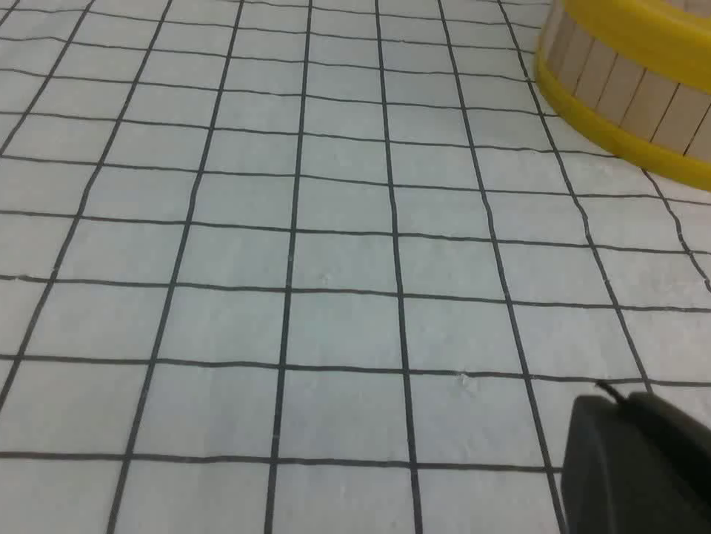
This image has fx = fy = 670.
[request] The basket at (678, 119) — depth?
[reply] 14 in
[request] Which sits further from the lens, point (275, 411) or point (641, 262)?
[reply] Point (641, 262)
[request] Point (180, 409) — depth?
[reply] 9 in
[request] What is the depth value of point (666, 238)?
[reply] 13 in
[request] Does point (679, 510) appear deeper in the image than point (261, 428)?
[reply] No
[request] how far the basket at (678, 119) from point (641, 262)
[reply] 3 in
[request] In this picture, how far from the camera is point (341, 463)?
[reply] 9 in
